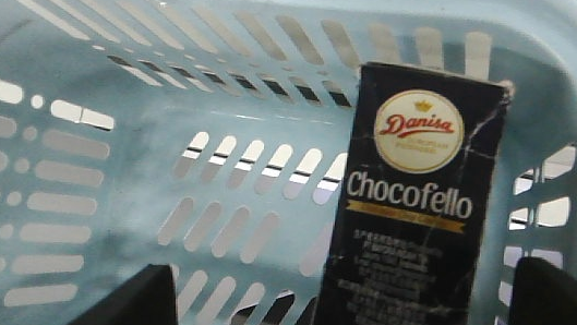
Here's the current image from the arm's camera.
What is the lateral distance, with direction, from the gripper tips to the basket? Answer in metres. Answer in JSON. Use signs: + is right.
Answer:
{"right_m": -0.100}
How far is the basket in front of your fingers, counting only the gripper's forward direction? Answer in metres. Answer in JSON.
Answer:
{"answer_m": 0.222}
